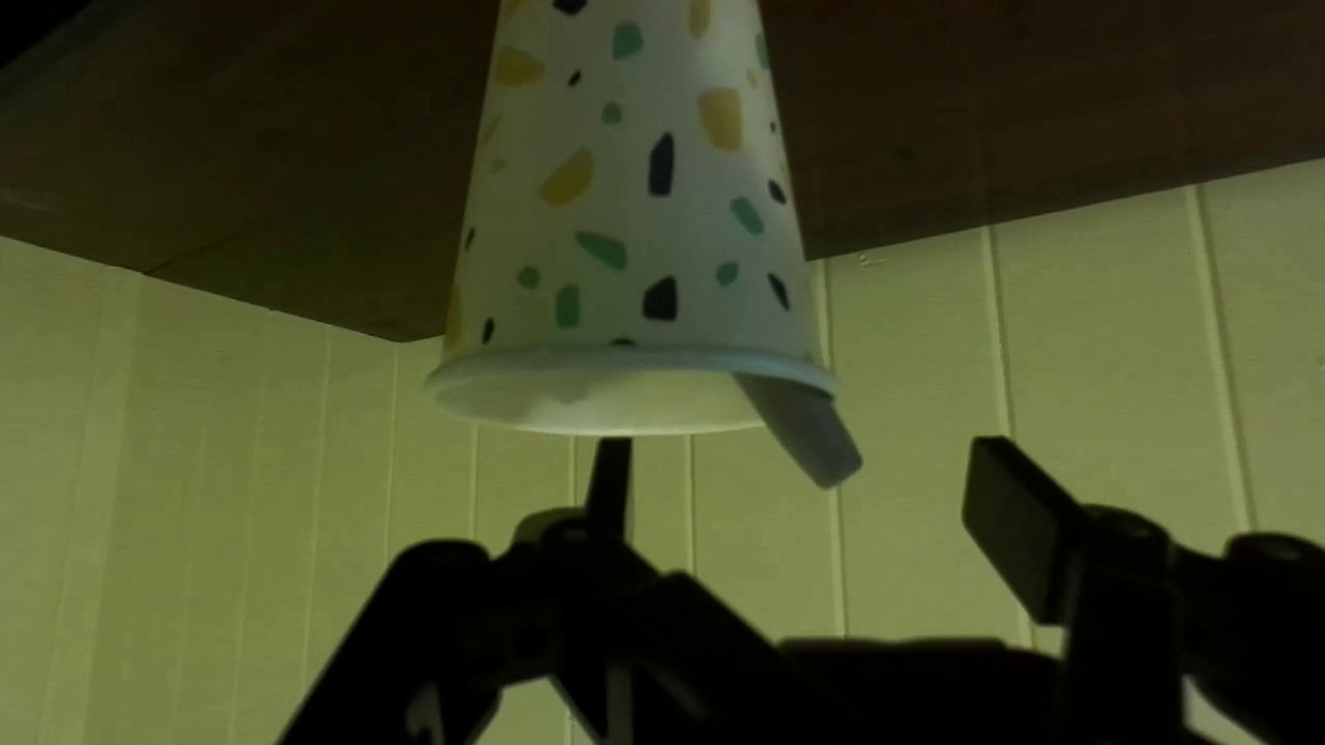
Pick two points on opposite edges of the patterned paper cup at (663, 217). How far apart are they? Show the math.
Physical span ~ 6.9 cm
Opposite edges: (467, 217), (796, 217)
Span in pixels = 796 - 467 = 329 px
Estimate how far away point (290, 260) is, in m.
0.38
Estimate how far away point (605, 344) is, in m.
0.13
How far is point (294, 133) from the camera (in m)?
0.27
